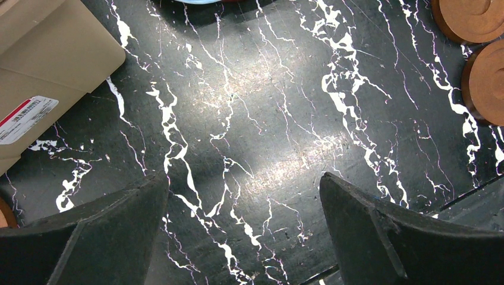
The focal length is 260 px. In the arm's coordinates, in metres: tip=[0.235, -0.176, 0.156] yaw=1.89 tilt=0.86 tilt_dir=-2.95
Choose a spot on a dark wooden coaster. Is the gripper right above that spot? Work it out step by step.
Dark wooden coaster: pixel (482, 82)
Going straight down, the gripper lands at: (226, 157)
Offset right in the image: about 0.319 m
Offset up in the image: about 0.092 m
Image right, in the arm's axes = (cos(yaw), sin(yaw)) = (cos(1.89), sin(1.89)) = (-0.314, 0.949)
Image up, in the arm's axes = (-sin(yaw), cos(yaw)) = (-0.949, -0.314)
Move = offset right * image right + offset up * image up = 0.319 * (-0.314, 0.949) + 0.092 * (-0.949, -0.314) = (-0.187, 0.274) m
Target = tip + move = (0.235, -0.176) + (-0.187, 0.274) = (0.048, 0.098) m
Length of the move = sqrt((-0.187)^2 + 0.274^2) = 0.332 m
Lined up (within 0.02 m)? 0.332 >= 0.02, so no
